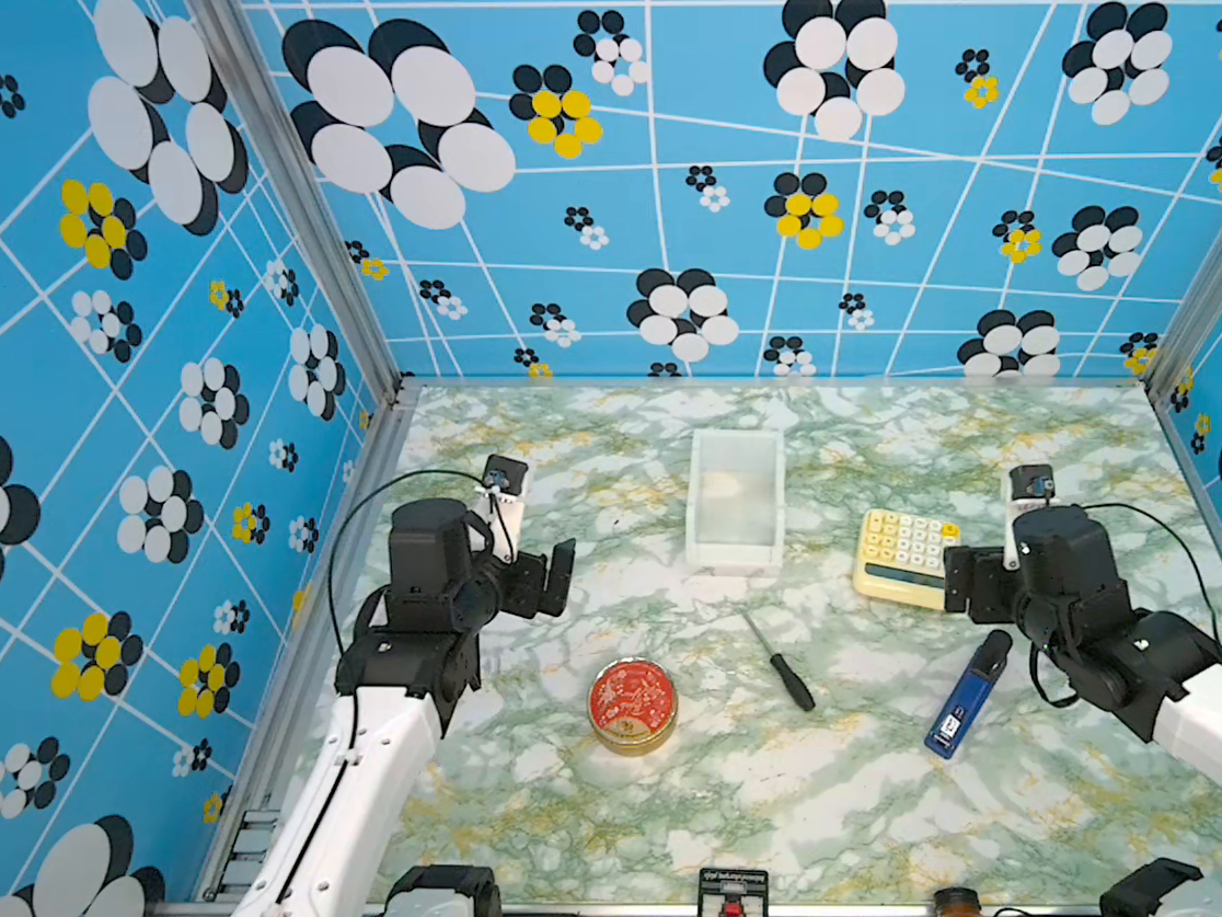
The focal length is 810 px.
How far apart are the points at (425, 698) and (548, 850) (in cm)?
35.7
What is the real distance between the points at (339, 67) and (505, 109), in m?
0.181
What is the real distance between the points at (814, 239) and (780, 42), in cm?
26.7
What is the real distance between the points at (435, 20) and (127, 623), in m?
0.680
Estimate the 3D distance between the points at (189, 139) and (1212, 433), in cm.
131.3
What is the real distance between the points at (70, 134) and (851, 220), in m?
0.817
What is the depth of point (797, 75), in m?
0.917
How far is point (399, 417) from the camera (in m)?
1.212
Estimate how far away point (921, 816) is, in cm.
83.6
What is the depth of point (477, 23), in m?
0.880
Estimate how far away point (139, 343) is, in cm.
76.0
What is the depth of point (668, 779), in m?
0.860
